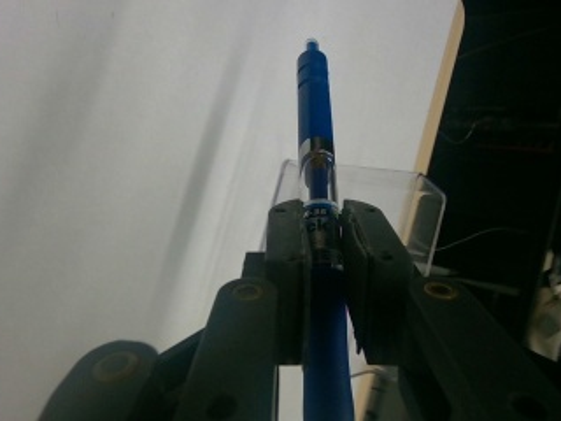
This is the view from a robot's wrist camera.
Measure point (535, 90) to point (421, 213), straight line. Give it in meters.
The distance is about 1.719 m.
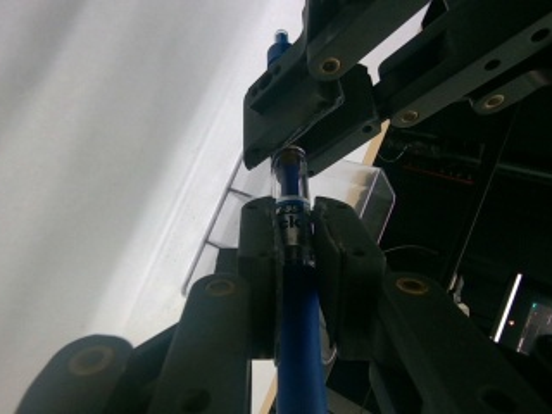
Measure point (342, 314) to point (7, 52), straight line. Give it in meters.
The distance is about 0.156 m.
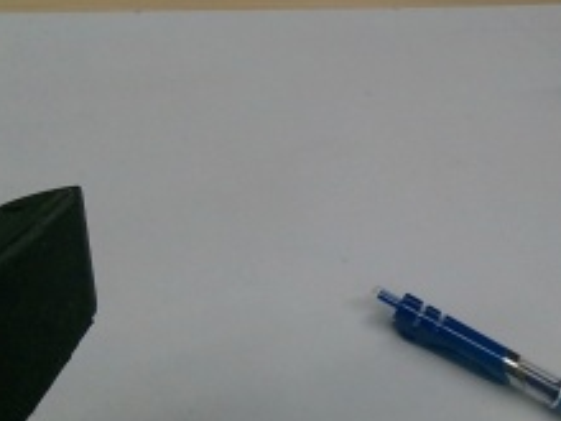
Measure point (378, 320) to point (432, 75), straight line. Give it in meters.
The distance is about 0.212 m.
